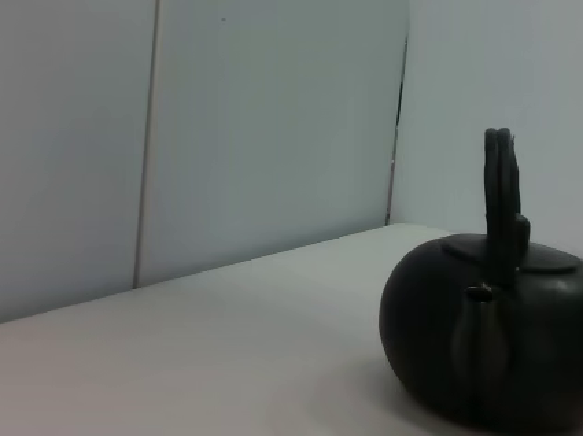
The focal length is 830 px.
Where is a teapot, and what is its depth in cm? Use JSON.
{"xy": [508, 348], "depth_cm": 39.7}
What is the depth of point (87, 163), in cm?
57.9
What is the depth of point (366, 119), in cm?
88.1
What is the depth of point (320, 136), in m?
0.810
